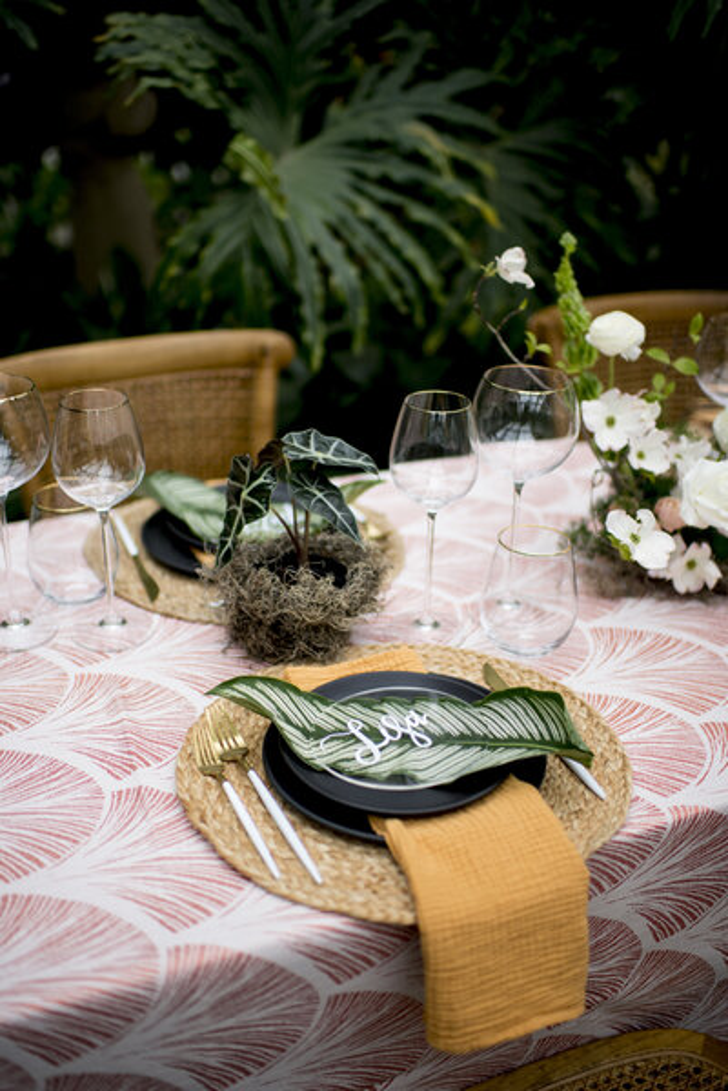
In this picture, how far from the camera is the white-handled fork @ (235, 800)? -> About 1.22 meters from the camera.
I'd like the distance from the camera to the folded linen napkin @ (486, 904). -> Somewhere near 1.12 meters.
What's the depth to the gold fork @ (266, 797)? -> The camera is 1.23 meters from the gold fork @ (266, 797).
